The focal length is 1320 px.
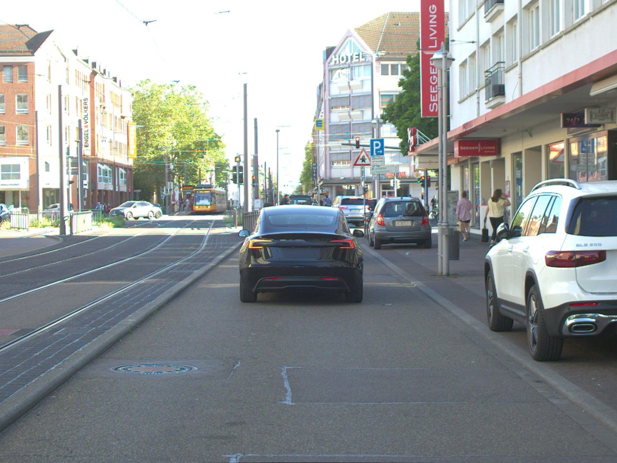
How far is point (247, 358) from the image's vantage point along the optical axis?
1263 centimetres

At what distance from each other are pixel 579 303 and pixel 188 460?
493 centimetres

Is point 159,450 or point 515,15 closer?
point 159,450

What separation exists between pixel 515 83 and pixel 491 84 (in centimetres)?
494

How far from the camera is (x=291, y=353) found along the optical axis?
12989 millimetres

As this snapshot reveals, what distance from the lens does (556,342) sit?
1205 centimetres

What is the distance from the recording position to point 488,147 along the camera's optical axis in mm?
41295

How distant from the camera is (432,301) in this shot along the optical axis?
1980 cm

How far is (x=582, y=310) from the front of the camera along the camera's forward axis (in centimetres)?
1154

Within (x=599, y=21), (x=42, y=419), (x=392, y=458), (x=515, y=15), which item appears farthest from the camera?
(x=515, y=15)

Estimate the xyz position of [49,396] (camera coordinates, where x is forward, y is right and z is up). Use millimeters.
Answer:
(9918, -1941, -1232)

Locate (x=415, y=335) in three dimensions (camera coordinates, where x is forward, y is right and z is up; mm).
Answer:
(14859, 1200, -1160)

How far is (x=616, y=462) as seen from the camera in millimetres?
7791

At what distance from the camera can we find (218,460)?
7783 mm

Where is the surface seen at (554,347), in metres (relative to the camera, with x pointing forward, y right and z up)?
(12.05, 2.24, -1.05)

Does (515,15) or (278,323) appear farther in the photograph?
(515,15)

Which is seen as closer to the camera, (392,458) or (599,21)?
(392,458)

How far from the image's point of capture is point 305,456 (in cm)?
792

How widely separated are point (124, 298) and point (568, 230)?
8781 mm

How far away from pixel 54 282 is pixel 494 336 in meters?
10.6

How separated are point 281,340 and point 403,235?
26.2 metres

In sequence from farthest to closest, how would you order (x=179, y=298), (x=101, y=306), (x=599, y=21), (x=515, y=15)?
(x=515, y=15) > (x=599, y=21) > (x=179, y=298) > (x=101, y=306)

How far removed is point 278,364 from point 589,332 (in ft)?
9.26
